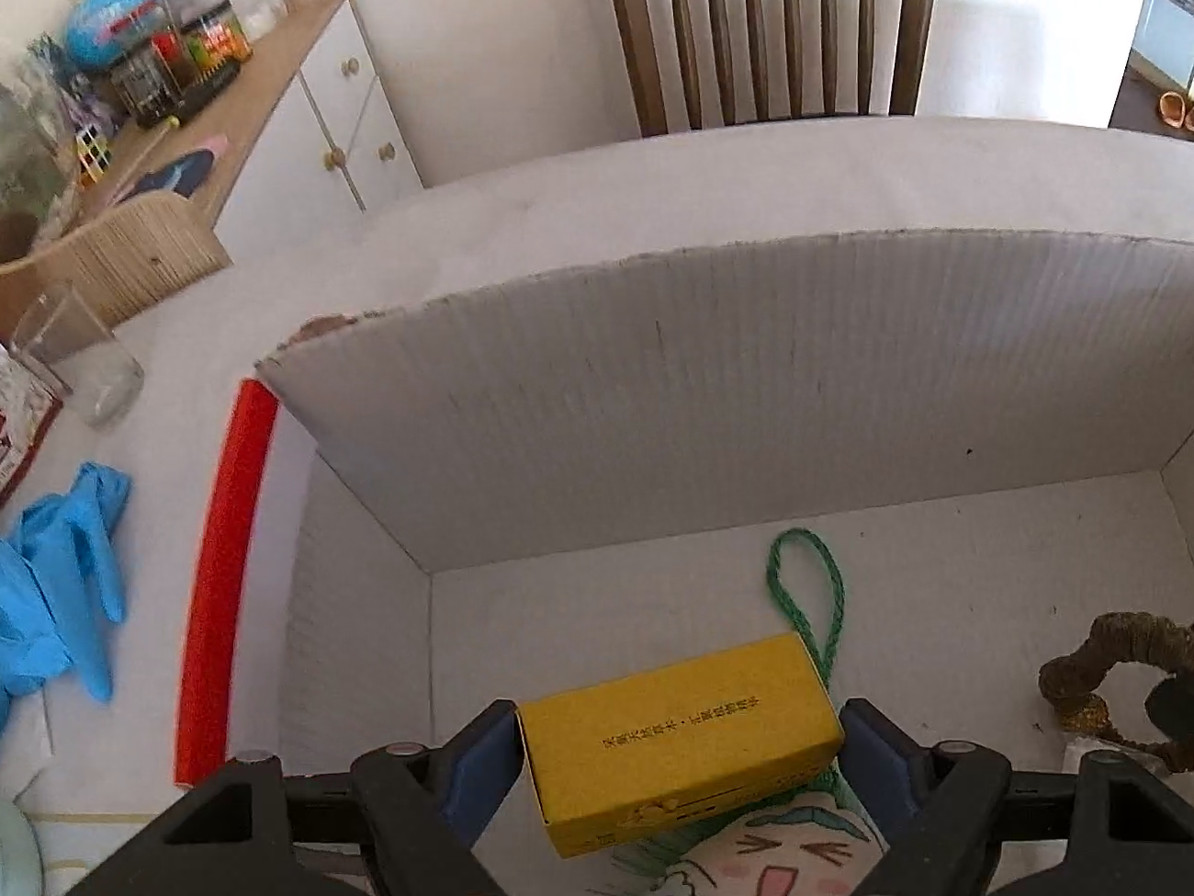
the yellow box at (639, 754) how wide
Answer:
My estimate is 3.4 cm.
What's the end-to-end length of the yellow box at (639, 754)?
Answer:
Approximately 6.5 cm.
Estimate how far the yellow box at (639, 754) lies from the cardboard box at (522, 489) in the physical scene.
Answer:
I'd say 8.6 cm.
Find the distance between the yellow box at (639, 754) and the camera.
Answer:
13.8 cm from the camera.
